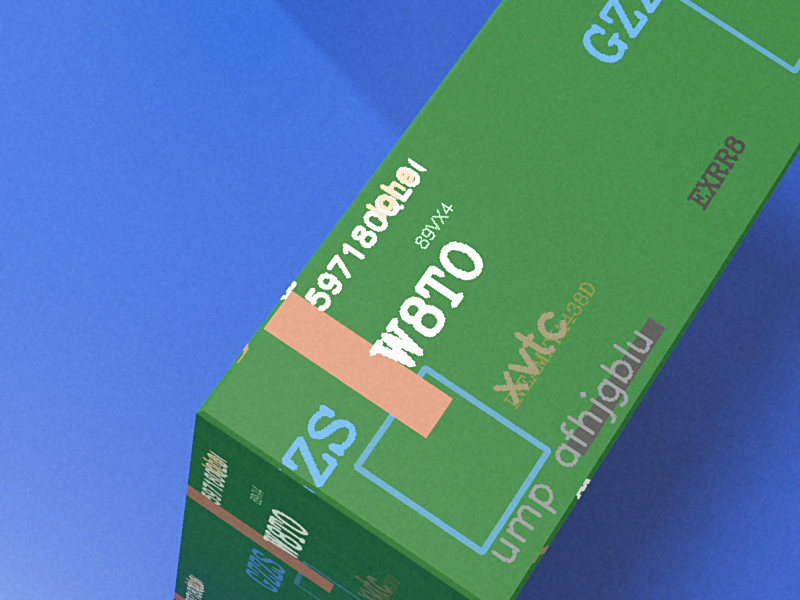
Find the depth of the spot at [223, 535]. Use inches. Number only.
14.1

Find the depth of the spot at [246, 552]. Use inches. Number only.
14.1

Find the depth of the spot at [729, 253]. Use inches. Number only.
12.5

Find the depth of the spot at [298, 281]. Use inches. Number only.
12.0

